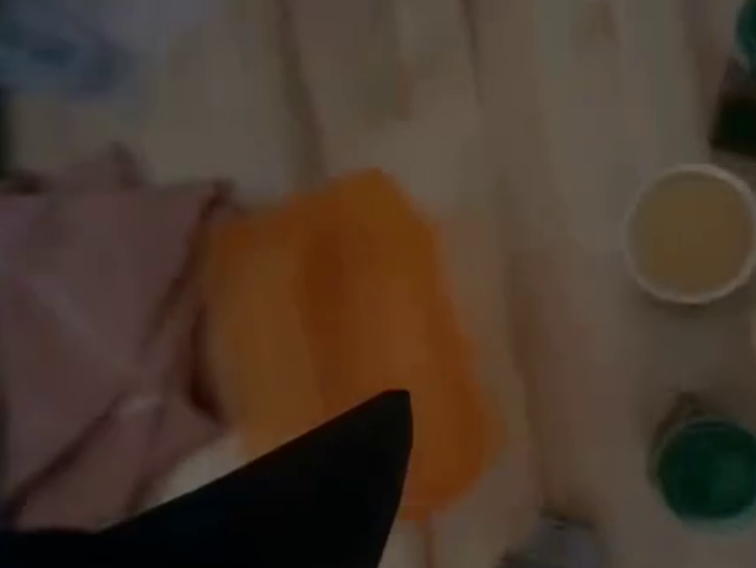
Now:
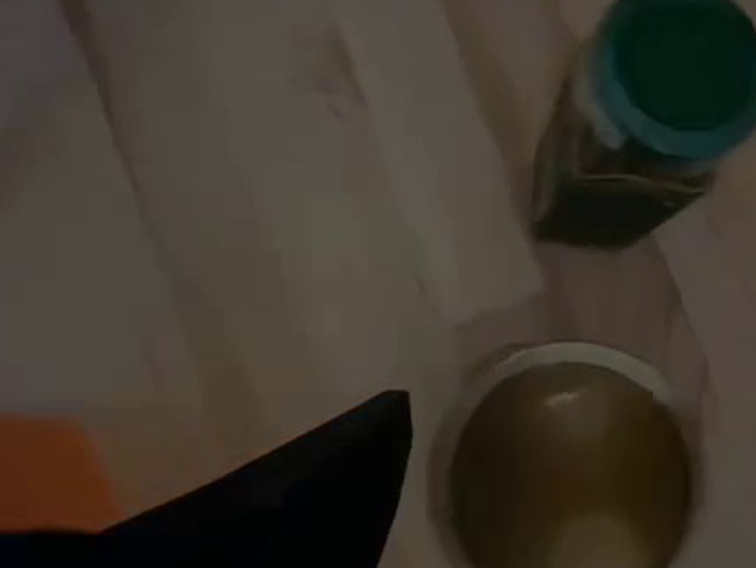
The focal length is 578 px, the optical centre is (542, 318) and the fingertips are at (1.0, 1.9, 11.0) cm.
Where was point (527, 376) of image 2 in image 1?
[674, 174]
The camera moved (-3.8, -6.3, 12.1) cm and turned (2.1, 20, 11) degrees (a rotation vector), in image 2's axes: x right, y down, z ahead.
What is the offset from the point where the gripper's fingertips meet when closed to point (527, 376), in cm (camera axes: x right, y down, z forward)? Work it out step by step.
Same point in image 1: (674, 174)
Lens distortion: small
Corrected for the turn = (674, 174) rotated by (-2.1, -20, -11) degrees = (443, 195)
Disparity in y = 195 - 376 = -181 px
Pixels from centre = 195 - 318 = -123 px
Depth = (focal length · move down - pixels from centre · move ahead) / disparity = (578 · (-6.3) - (-123) · 12.1) / (-181) = (-3641.4 - (-1488.3)) / (-181) = -2153.1 / (-181) = 11.9 cm
Right of the camera = (x - centre x) · depth / focal length = (527 - 542) · 11.9 / 578 = -0.3 cm
Down from the camera = (y - centre y) · depth / focal length = (376 - 318) · 11.9 / 578 = 1.2 cm
Offset = (right, down, depth) - fingertips = (-0.3, 1.2, 11.9) - (1.0, 1.9, 11.0) = (-1.3, -0.7, 0.9) cm
If I closed now, would that point be between the fingertips? maybe
